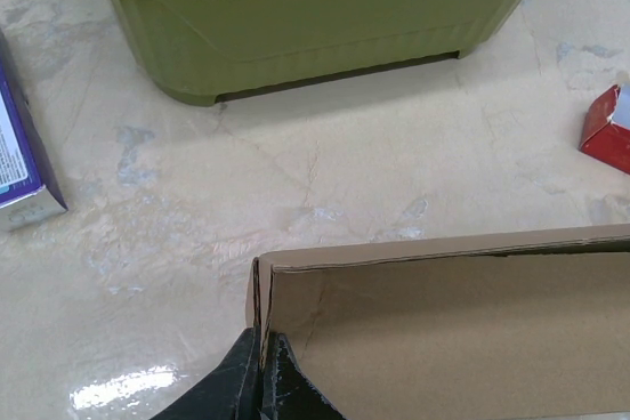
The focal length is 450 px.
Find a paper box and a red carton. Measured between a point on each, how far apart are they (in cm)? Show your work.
Paper box: at (519, 325), depth ≈ 16.3 cm
Red carton: at (616, 123), depth ≈ 36.6 cm
Gap in the image plane ≈ 23.4 cm
Depth gap = 36.6 − 16.3 = 20.3 cm
Straight-line distance = √(gap in the image plane² + depth gap²) = √(23.4² + 20.3²) = 31.0 cm
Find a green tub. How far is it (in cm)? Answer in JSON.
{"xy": [206, 43], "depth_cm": 30.4}
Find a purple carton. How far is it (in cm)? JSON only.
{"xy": [7, 169], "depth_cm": 31.1}
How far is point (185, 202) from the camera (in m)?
0.357
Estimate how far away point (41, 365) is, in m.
0.312
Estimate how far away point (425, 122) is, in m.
0.398
